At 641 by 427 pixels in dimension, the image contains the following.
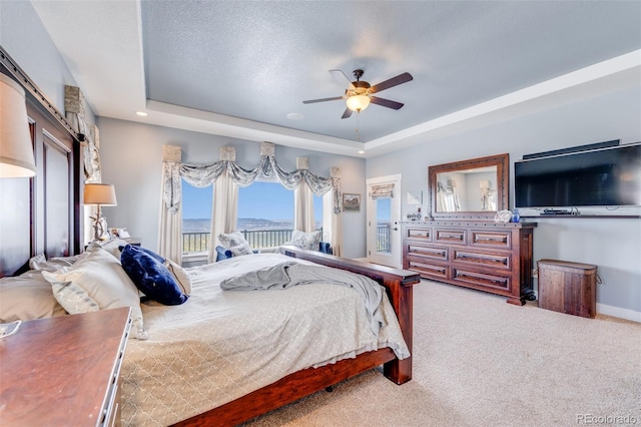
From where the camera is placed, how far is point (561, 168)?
3.71m

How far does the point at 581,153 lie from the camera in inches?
139

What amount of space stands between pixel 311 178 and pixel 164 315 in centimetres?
465

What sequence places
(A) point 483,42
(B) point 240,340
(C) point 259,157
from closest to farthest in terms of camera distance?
(B) point 240,340, (A) point 483,42, (C) point 259,157

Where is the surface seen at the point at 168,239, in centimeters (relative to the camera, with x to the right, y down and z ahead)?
(-241, 41, 443)

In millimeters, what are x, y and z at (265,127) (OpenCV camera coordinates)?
(-944, -1481, 4820)

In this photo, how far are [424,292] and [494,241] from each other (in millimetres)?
1270

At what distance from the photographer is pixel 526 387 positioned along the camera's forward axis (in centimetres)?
201

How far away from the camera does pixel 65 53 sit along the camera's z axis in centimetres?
246

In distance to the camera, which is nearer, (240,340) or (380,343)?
(240,340)

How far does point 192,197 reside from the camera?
4.95 m

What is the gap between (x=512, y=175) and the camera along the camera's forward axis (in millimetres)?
4293

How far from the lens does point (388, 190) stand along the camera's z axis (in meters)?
6.33

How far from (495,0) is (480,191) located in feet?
10.4

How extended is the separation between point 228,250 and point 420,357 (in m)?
3.16

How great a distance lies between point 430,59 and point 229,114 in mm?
2983

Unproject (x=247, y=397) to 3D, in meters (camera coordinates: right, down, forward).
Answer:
(-0.40, 1.01, 1.52)

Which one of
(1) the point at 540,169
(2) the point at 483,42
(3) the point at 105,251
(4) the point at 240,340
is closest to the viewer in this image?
(4) the point at 240,340

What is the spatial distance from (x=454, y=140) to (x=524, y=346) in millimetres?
3593

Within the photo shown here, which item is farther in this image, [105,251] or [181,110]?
[181,110]

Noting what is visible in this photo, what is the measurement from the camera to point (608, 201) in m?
3.32

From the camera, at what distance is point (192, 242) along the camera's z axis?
504cm
